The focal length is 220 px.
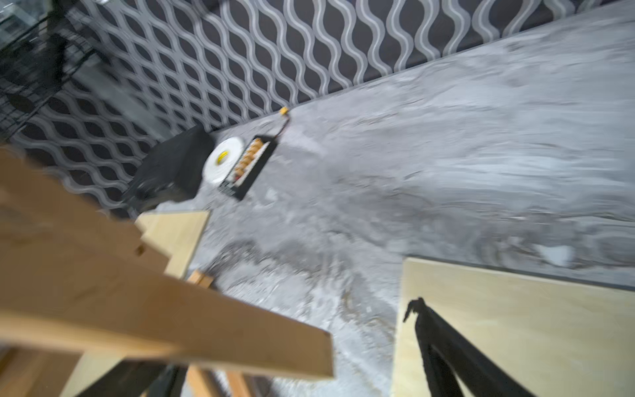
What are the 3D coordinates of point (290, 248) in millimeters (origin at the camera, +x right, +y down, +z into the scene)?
(-25, 76, 333)

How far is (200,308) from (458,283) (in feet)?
0.778

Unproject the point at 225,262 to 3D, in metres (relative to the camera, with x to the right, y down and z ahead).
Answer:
(-0.141, 0.109, 0.382)

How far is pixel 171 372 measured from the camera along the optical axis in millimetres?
82

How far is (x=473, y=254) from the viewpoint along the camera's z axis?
0.225 meters

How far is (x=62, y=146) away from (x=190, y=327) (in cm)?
76.2

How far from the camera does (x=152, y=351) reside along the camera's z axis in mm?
63

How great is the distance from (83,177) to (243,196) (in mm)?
477

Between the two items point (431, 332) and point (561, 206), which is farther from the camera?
point (561, 206)

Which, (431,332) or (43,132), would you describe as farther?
(43,132)

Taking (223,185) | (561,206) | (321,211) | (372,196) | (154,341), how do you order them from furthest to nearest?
1. (223,185)
2. (321,211)
3. (372,196)
4. (561,206)
5. (154,341)

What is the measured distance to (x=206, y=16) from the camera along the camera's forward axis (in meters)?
0.450

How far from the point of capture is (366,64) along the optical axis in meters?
0.450

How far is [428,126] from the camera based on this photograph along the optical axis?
0.328 metres

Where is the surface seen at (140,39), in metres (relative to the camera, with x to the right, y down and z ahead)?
(-0.392, -0.338, 0.521)

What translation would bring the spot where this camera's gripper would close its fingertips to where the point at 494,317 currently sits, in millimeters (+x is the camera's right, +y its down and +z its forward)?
(163, 50, 99)

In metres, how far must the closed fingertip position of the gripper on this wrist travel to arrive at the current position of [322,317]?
0.190

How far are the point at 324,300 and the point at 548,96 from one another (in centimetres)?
35.6

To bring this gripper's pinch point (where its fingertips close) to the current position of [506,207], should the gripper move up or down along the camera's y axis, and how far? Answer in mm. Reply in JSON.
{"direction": "up", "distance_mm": 38}

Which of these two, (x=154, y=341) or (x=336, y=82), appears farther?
(x=336, y=82)

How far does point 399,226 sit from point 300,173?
0.196m

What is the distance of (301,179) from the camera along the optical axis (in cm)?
39.7

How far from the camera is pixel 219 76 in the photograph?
1.807 feet

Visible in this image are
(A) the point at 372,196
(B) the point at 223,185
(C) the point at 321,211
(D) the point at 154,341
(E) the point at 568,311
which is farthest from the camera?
(B) the point at 223,185

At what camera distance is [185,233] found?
1.564ft

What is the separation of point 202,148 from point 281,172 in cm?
28.0

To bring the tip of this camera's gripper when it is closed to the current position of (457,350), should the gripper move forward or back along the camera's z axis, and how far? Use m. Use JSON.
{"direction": "back", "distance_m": 0.029}
